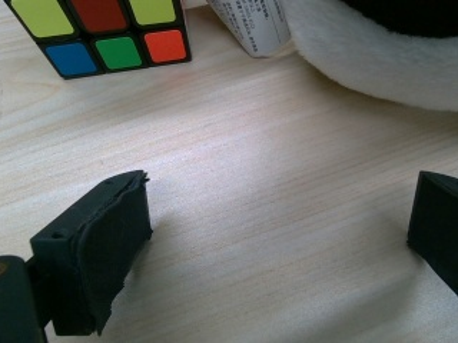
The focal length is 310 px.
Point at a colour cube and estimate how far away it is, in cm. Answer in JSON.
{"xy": [96, 37], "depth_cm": 11.7}
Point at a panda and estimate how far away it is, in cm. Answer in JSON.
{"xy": [444, 55], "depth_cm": 7.3}
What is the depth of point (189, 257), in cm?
9.8
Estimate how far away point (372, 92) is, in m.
0.10
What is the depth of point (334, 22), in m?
0.08
